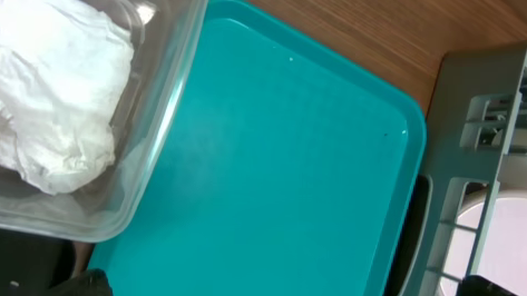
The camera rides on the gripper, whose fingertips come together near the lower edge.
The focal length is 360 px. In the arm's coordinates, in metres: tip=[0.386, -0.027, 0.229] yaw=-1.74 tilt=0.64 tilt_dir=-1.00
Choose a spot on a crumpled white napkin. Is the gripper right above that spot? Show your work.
Crumpled white napkin: pixel (40, 84)
Where the gripper would land: (150, 190)
Offset right in the picture ≈ -0.073 m
Offset up in the picture ≈ 0.078 m
Picture right, in the arm's axes = (cos(yaw), sin(yaw)) = (cos(-1.74), sin(-1.74)) = (-0.168, -0.986)
Picture up, in the arm's axes = (-sin(yaw), cos(yaw)) = (0.986, -0.168)
Move = offset right × picture right + offset up × picture up = -0.073 × (-0.168, -0.986) + 0.078 × (0.986, -0.168) = (0.089, 0.059) m
New position = tip + move = (0.386, -0.027) + (0.089, 0.059) = (0.475, 0.032) m
Distance to move = √(0.089² + 0.059²) = 0.107 m
Lined up (within 0.02 m)? 0.107 ≥ 0.02, so no
